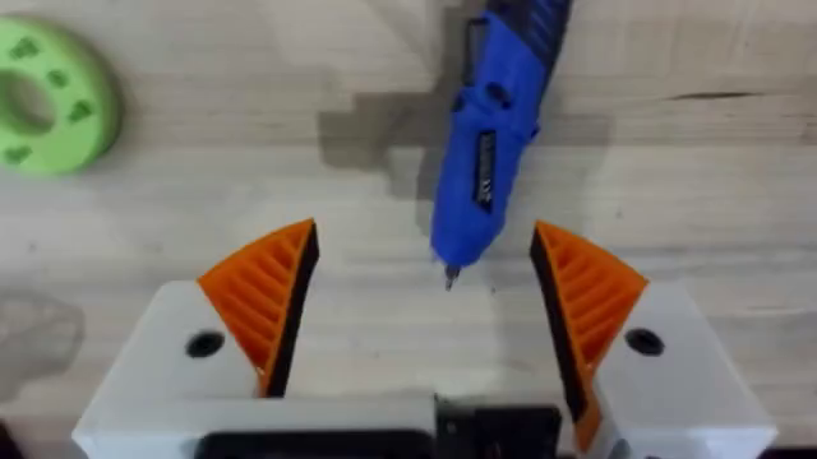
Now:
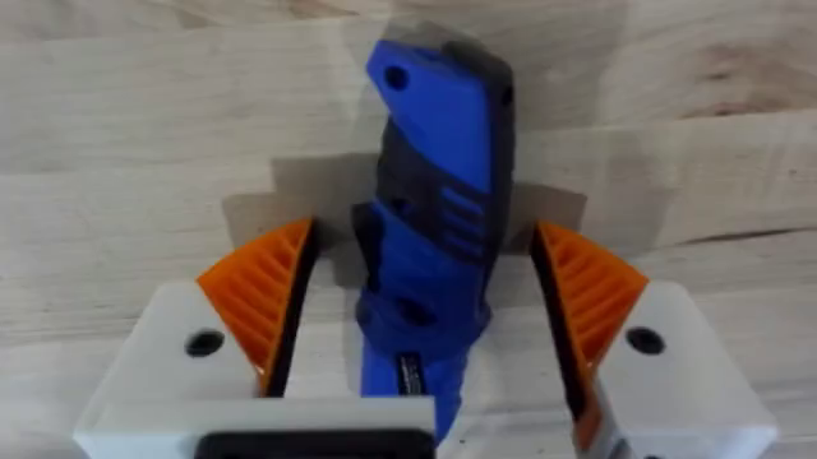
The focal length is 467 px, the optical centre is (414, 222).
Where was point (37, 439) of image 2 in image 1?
[155, 249]
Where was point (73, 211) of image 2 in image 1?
[254, 24]
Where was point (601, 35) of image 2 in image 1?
out of view
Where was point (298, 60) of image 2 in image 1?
out of view
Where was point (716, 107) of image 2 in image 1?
out of view
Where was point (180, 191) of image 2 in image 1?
[332, 16]
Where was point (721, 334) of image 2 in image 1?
[699, 191]
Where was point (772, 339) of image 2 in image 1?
[737, 200]
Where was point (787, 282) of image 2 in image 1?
[745, 143]
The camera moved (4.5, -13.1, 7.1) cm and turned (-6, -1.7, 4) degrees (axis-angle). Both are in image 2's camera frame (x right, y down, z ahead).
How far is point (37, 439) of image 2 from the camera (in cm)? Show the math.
Same point in image 1: (155, 249)
Lens distortion: small
Corrected for the turn = (155, 249) rotated by (6, 1.7, -4) degrees = (174, 217)
Disparity in y = 217 − 439 = -222 px
Pixels from centre = 217 − 222 = -5 px
Depth = (focal length × move down − pixels from centre × move ahead) ÷ disparity = (467 × (-13.1) − (-5) × 7.1) ÷ (-222) = (-6117.7 − (-35.5)) ÷ (-222) = -6082.2 ÷ (-222) = 27.4 cm
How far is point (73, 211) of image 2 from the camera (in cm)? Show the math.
Same point in image 1: (254, 24)
Lens distortion: small
Corrected for the turn = (254, 24) rotated by (6, 1.7, -4) degrees = (246, -22)
Disparity in y = -22 − 211 = -233 px
Pixels from centre = -22 − 222 = -244 px
Depth = (focal length × move down − pixels from centre × move ahead) ÷ disparity = (467 × (-13.1) − (-244) × 7.1) ÷ (-233) = (-6117.7 − (-1732.4)) ÷ (-233) = -4385.3 ÷ (-233) = 18.8 cm
